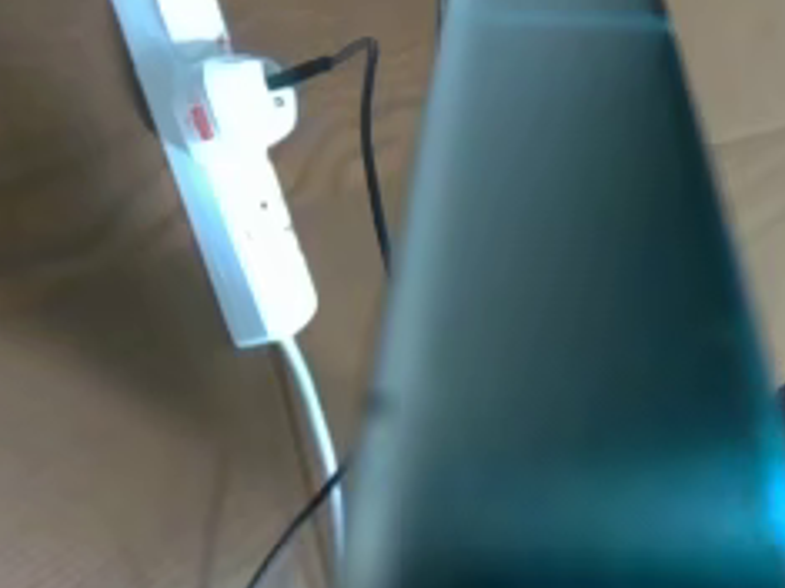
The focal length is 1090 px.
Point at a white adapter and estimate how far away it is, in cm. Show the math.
Location: (222, 118)
Edges: (172, 168), (294, 123)
Size in the image = √((294 − 172)² + (168 − 123)²) = 130 px
True size ≈ 6.7 cm
Distance from the camera = focal length × true size ÷ size in the image = 1090 × 6.7 ÷ 130 = 56.2 cm
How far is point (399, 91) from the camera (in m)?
0.830
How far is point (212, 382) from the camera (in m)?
0.562
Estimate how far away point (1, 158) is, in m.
0.466
